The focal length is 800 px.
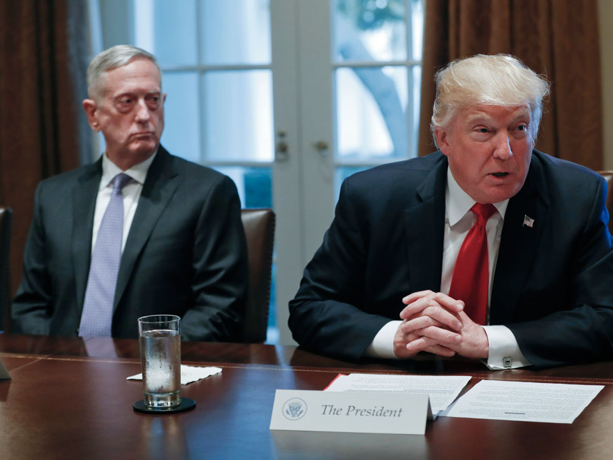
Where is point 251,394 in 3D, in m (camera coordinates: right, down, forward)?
(-0.10, 0.28, 1.39)

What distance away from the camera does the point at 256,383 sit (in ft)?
4.77

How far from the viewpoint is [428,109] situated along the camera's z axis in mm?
3180

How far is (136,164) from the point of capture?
97.3 inches

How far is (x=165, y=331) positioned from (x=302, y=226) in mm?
2421

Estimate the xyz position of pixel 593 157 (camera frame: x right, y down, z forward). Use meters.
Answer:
(1.09, -0.28, 3.02)

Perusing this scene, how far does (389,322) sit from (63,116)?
95.7 inches

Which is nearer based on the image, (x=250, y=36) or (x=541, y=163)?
(x=541, y=163)

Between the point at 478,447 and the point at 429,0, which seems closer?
the point at 478,447

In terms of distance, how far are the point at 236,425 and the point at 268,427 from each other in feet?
0.16

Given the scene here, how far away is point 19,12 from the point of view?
11.9ft

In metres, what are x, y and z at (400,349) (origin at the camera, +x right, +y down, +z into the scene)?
(0.19, 0.24, 1.59)

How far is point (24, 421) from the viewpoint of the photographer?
1.28 m

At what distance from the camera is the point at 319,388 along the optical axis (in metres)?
1.41

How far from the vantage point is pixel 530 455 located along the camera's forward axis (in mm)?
1058

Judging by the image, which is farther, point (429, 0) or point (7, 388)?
point (429, 0)

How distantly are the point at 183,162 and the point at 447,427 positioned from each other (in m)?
1.50

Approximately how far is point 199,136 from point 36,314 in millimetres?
1649

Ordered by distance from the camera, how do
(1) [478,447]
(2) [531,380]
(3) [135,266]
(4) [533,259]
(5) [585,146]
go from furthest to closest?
(5) [585,146] > (3) [135,266] > (4) [533,259] > (2) [531,380] > (1) [478,447]

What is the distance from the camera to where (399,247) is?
74.5 inches

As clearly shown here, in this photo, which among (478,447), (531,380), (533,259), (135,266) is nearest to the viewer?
(478,447)

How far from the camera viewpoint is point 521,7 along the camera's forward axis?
3055 millimetres

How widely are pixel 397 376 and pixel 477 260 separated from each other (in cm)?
45
